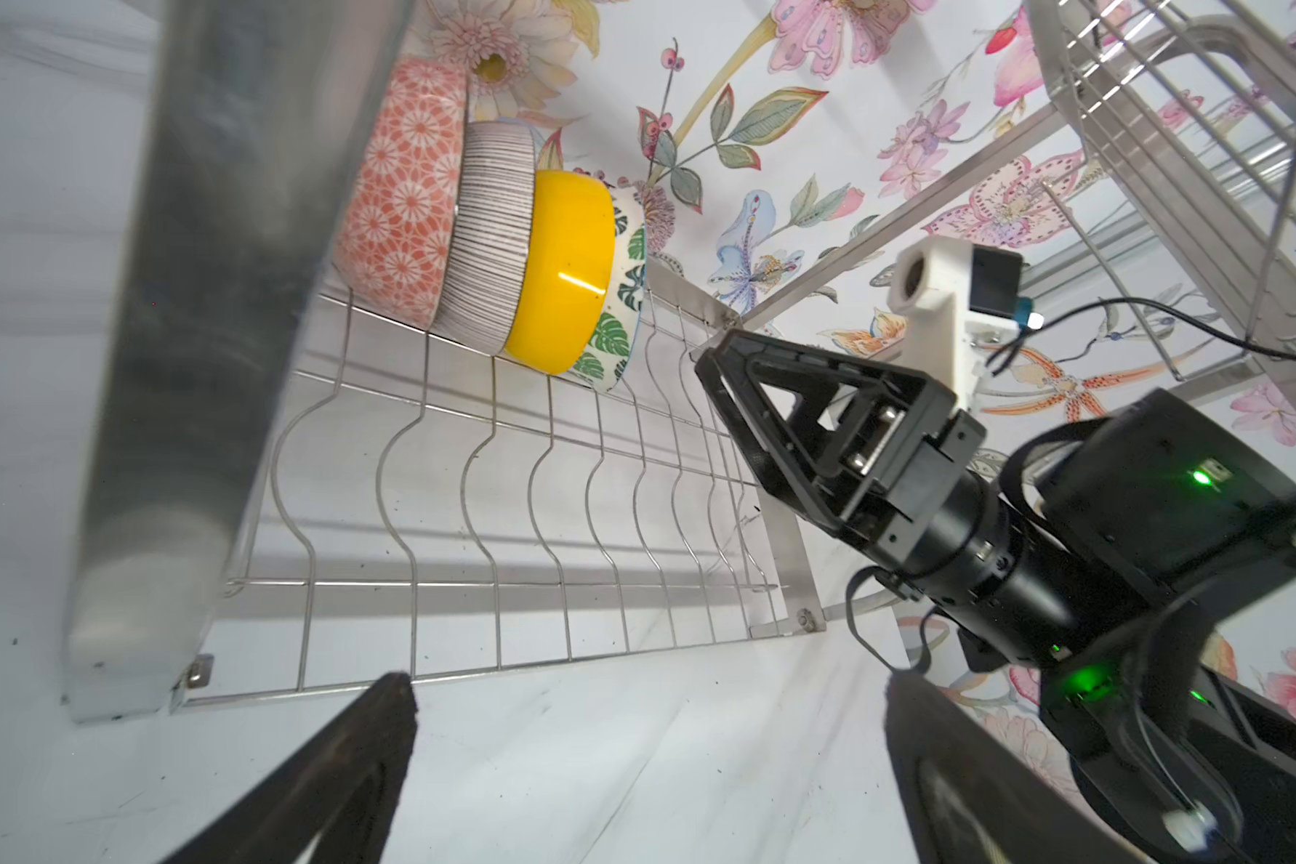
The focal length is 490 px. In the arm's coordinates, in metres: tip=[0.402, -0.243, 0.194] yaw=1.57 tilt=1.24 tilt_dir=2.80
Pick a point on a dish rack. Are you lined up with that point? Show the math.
Dish rack: at (187, 340)
Where the gripper would land, going straight down: (351, 760)
Offset right in the image ≈ -0.087 m
Offset up in the image ≈ 0.034 m
Image right, in the arm's axes = (cos(yaw), sin(yaw)) = (cos(1.57), sin(1.57)) = (0.001, 1.000)
Image up, in the arm's axes = (-sin(yaw), cos(yaw)) = (-1.000, 0.001)
Move = offset right × image right + offset up × image up = -0.087 × (0.001, 1.000) + 0.034 × (-1.000, 0.001) = (-0.034, -0.087) m
Target = tip + move = (0.402, -0.243) + (-0.034, -0.087) = (0.368, -0.330) m
Distance to move = √((-0.034)² + (-0.087)²) = 0.093 m
Lined up (within 0.02 m)? 0.093 ≥ 0.02, so no
